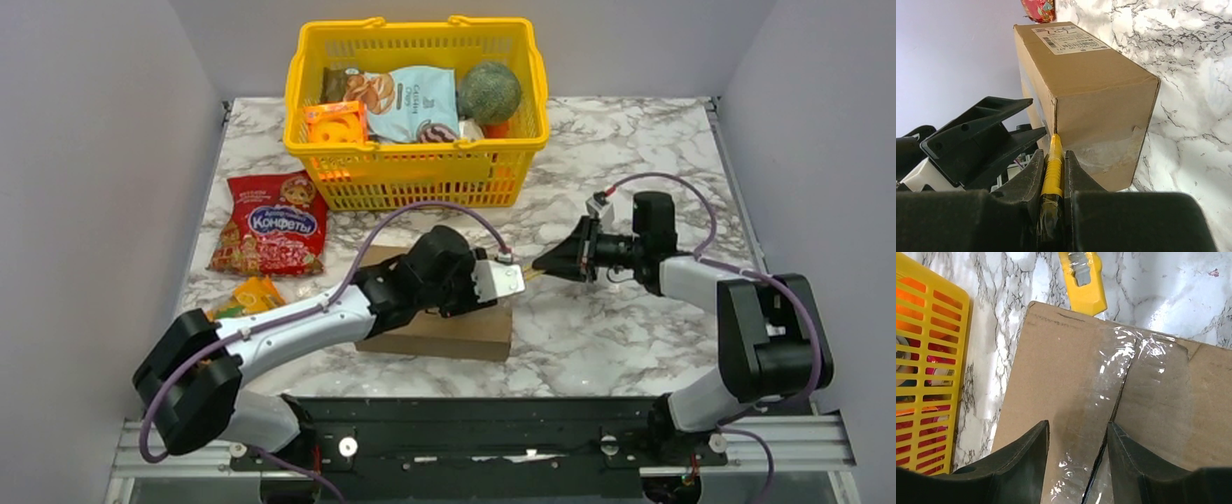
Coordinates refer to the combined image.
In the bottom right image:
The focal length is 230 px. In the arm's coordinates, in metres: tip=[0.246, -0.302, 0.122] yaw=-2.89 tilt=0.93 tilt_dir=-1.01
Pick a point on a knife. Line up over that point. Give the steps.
Knife: at (1082, 276)
Going straight down, the gripper lands at: (1080, 425)
Offset right in the picture ≈ 0.010 m
Offset up in the picture ≈ 0.089 m
Picture right, in the arm's axes = (cos(yaw), sin(yaw)) = (cos(-2.89), sin(-2.89)) = (-0.969, -0.249)
Picture up, in the arm's axes = (-sin(yaw), cos(yaw)) = (0.249, -0.969)
Move = offset right · picture right + offset up · picture up = 0.010 · (-0.969, -0.249) + 0.089 · (0.249, -0.969) = (0.012, -0.089) m
New position = tip + move = (0.246, -0.302) + (0.012, -0.089) = (0.258, -0.391) m
Length of the move = √(0.012² + (-0.089)²) = 0.090 m
Lined up before moving (within 0.02 m)? 0.090 ≥ 0.02, so no
